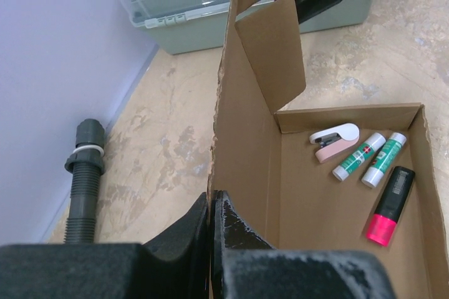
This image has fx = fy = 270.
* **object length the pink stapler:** 55 mm
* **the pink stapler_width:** 35 mm
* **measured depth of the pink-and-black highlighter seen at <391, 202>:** 332 mm
